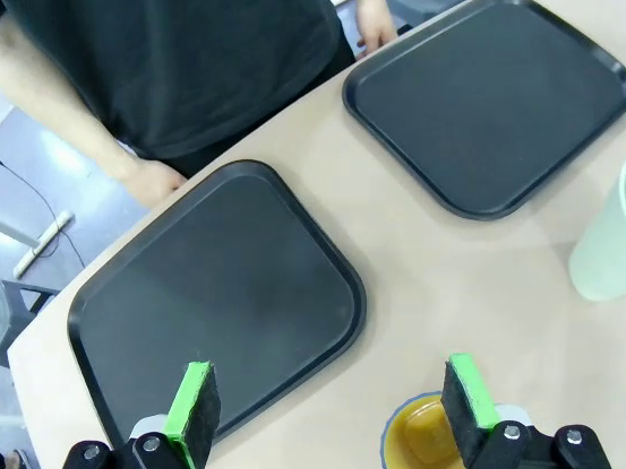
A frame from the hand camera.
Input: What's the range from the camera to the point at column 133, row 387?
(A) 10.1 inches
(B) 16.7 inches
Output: B
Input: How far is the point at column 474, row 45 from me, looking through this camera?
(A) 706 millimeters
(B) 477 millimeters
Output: B
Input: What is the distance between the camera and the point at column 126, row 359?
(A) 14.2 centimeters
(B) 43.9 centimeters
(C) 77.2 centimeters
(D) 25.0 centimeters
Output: B
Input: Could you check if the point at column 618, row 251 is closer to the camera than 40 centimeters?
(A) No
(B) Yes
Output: B
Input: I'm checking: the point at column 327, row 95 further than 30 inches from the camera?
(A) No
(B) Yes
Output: A
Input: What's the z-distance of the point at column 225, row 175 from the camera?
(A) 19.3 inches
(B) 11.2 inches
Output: A
